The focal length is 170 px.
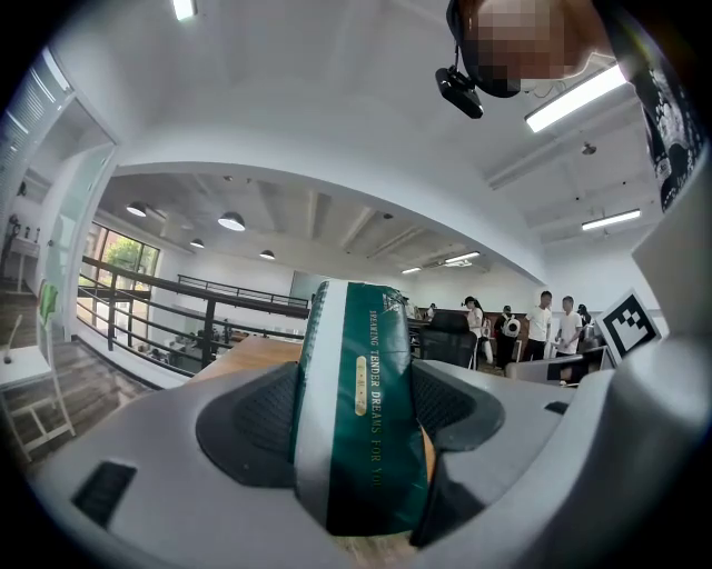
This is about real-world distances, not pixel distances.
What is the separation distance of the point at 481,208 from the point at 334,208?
3.662 metres

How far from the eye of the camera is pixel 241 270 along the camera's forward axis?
5754 millimetres

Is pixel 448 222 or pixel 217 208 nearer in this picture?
pixel 448 222

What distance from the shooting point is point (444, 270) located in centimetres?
566.0

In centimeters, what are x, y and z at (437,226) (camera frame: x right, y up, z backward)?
(97.9, 65.7, -180.4)

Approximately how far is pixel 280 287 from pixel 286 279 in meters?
0.373

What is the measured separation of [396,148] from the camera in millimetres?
1737

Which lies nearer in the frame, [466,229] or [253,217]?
[466,229]

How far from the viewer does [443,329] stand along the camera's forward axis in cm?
134.2

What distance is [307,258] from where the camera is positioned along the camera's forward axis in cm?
642.7

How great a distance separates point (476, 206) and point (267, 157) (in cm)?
275.6

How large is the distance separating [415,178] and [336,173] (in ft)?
3.165

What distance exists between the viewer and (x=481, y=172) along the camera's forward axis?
2271mm

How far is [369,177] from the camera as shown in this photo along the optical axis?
60.48 inches

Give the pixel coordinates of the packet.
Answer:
[363, 416]

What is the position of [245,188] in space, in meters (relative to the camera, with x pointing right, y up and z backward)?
(-2.872, 2.471, -3.633)

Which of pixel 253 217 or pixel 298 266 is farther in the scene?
pixel 298 266

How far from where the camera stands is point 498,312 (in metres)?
3.897
